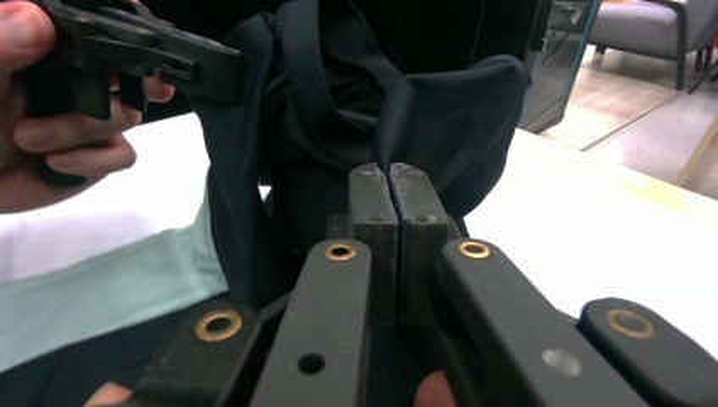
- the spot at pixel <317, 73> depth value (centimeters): 15.9
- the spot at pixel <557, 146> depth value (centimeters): 46.6
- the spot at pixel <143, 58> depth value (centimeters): 16.8
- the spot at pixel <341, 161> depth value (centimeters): 17.5
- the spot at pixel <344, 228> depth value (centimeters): 10.4
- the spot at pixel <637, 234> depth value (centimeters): 29.9
